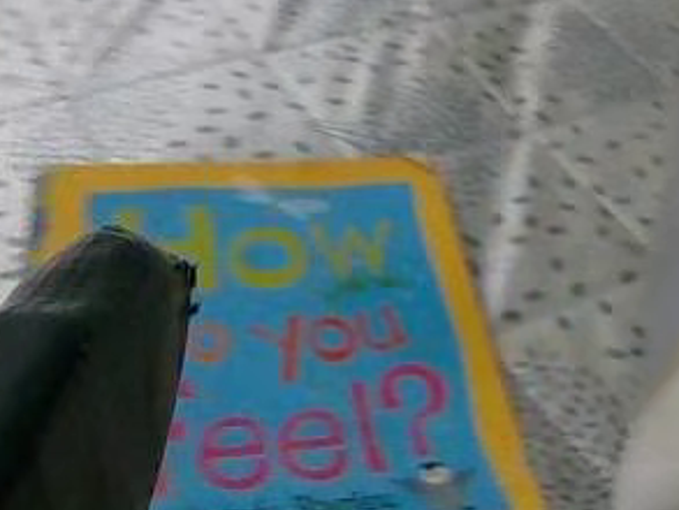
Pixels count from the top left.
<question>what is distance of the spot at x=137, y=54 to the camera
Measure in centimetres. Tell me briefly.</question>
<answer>Somewhere near 49.1 cm.</answer>
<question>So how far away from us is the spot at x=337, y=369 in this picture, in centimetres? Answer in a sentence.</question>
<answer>The spot at x=337, y=369 sits about 34.8 cm away.</answer>
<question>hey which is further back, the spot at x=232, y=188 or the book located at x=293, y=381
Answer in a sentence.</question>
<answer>I'd go with the spot at x=232, y=188.</answer>
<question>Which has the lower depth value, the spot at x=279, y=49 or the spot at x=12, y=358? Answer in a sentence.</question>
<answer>That's the spot at x=12, y=358.</answer>
